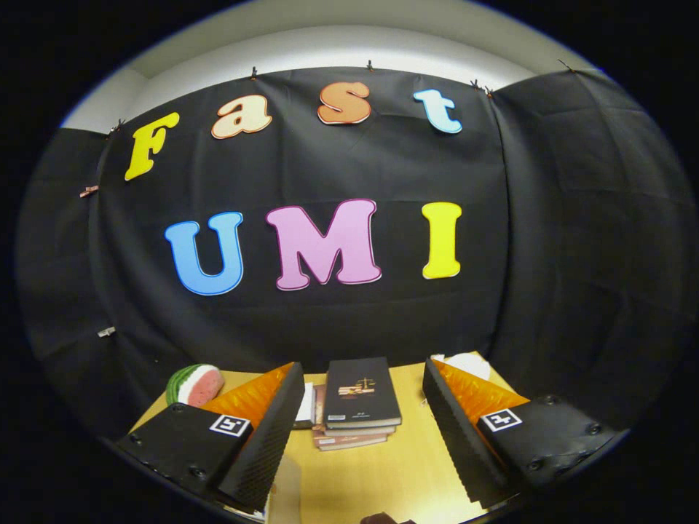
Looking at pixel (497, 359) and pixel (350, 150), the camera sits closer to pixel (350, 150).
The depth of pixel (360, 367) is 609 millimetres.
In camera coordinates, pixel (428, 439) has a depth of 386 millimetres.
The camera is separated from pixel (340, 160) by 757 millimetres.
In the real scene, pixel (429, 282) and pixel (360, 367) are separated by 459 millimetres, point to point.
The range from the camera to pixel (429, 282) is 876 millimetres.
